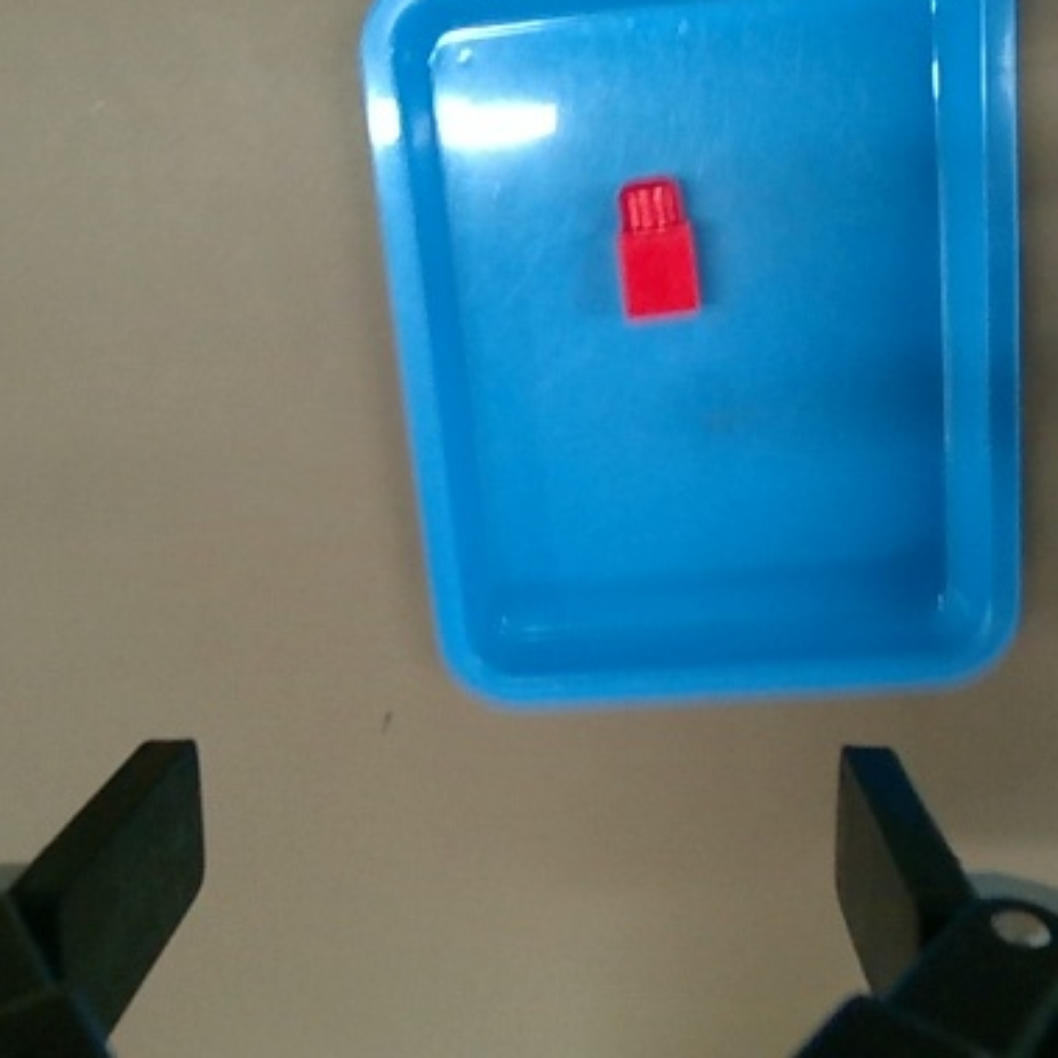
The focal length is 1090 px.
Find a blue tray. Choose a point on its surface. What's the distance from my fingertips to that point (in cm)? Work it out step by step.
Where the fingertips would meet: at (518, 809), depth ≈ 16.4 cm
Blue tray: at (749, 498), depth ≈ 50.8 cm
Ahead = object depth − fingertip depth = 50.8 − 16.4 = 34.4 cm
Right of the fingertips ≈ 8.7 cm
Down from the fingertips ≈ -1.6 cm
Straight-line distance = √(ahead² + right² + down²) = √(34.4² + 8.7² + (-1.6)²) = 35.5 cm
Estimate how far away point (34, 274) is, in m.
0.503
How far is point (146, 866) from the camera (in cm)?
13.3
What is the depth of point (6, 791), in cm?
56.8
